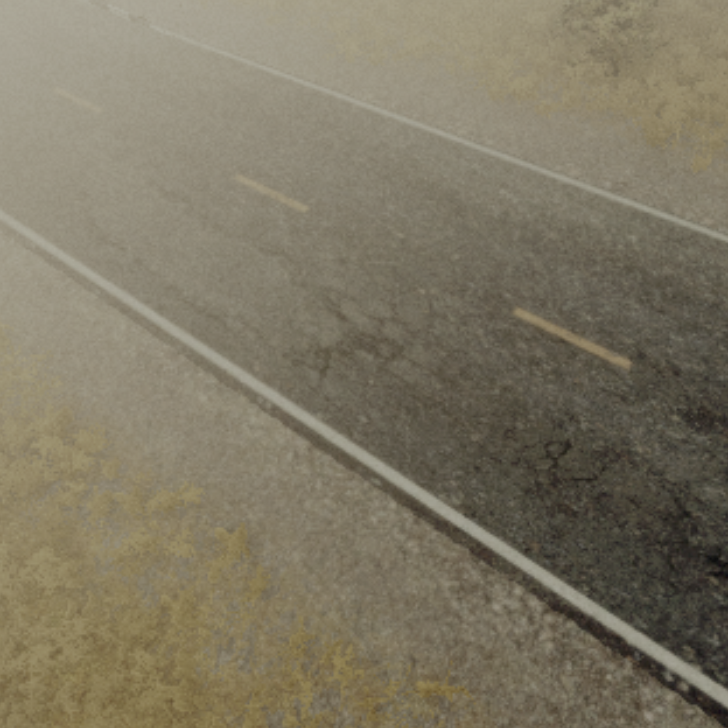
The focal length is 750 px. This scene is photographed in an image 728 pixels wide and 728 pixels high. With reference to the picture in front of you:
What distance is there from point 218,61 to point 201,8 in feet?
12.4

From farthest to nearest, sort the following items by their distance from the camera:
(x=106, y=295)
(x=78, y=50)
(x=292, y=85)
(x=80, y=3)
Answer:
(x=80, y=3), (x=78, y=50), (x=292, y=85), (x=106, y=295)

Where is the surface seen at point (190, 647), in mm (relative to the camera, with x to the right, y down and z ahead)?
(-2325, 3752, 11604)

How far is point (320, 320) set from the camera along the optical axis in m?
14.0

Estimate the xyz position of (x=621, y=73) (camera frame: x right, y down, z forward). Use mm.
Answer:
(6355, -7146, 16872)

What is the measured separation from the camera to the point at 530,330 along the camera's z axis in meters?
13.0

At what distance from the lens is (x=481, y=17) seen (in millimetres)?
19526

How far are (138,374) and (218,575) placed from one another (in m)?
4.29

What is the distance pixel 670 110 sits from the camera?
1504 cm

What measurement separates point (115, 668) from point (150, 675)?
88 cm

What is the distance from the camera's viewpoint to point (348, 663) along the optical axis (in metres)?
11.0

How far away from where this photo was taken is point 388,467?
482 inches

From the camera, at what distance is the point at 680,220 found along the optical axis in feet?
45.6

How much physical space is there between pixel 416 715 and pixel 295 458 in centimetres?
414

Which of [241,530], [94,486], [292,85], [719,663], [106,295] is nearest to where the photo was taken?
[719,663]

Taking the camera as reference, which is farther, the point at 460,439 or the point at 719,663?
the point at 460,439

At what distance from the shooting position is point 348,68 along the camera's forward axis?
19049 mm

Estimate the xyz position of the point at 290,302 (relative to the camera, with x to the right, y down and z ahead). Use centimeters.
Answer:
(-135, -129, 1443)

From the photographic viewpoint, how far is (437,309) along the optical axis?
1364cm

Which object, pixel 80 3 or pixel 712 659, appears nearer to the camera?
pixel 712 659

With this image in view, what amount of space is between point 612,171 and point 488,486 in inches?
302

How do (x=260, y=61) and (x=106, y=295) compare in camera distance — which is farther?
(x=260, y=61)

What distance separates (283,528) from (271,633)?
1.46m
